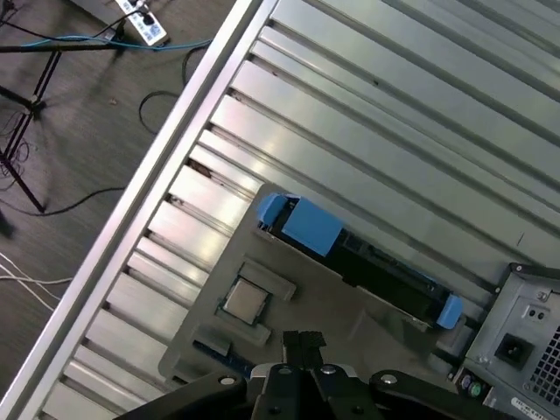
Could you estimate how far the point at (x=486, y=219) is from the camera?
a. 7.2 in b. 13.4 in
b.
Tell me by how much the point at (x=19, y=84) is farther from the camera than the point at (x=45, y=407).
a. 57.8 in b. 33.3 in
b.
At what distance from the camera does the point at (x=145, y=282) appear?
a. 29.2 in b. 19.7 in c. 43.2 in d. 13.3 in
d.
Give the 3D distance separating the point at (x=19, y=84) and the point at (x=145, y=282).
a. 48.7 in b. 96.0 in c. 24.7 in d. 189.2 in
a.
How far away from the viewer does the point at (x=251, y=107) sit?
a. 54.8 in b. 27.3 in c. 13.6 in d. 110.0 in
c.
What's the depth of the point at (x=366, y=231) in this frame?
a. 13.3 in b. 8.4 in
a.
Let me know the depth of the point at (x=496, y=77).
a. 13.6 in b. 29.4 in
a.
